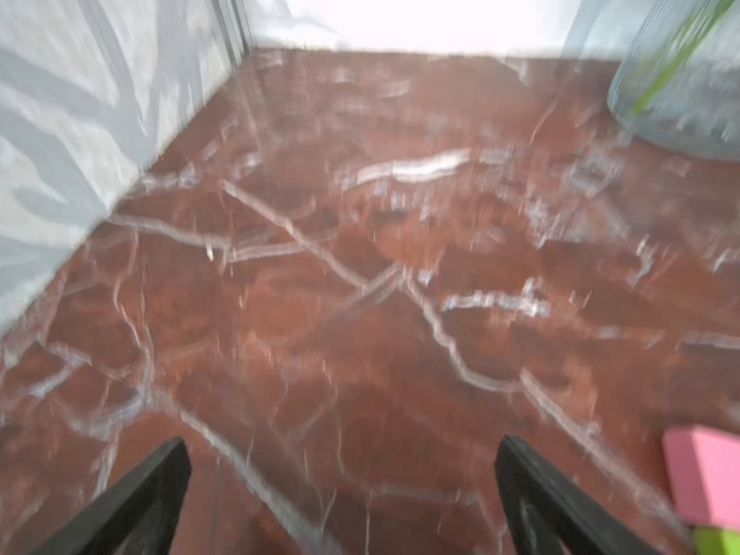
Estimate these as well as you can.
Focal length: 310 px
Query: What's the image-vertical offset of the pink block from the gripper's line in the wrist camera?
Result: The up/down move of the end effector in its own frame that lines it up with the pink block is 21 mm down.
Query: How far away from the viewer does the pink block sit?
Result: From the viewpoint of this photo, the pink block is 105 mm away.
Query: Estimate the left/right move needed to align the gripper with the pink block.
Result: The lateral shift required before the jaws line up with the pink block is 125 mm right.
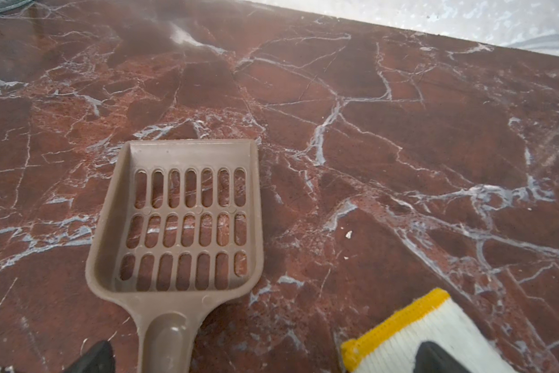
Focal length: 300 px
Query: How far away from the viewer does the brown slotted scoop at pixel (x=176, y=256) sit?
Result: From the viewpoint of this photo, the brown slotted scoop is 177 mm away.
Query: Estimate the left/right move needed to align the gripper with the brown slotted scoop.
Result: The lateral shift required before the jaws line up with the brown slotted scoop is 52 mm left.
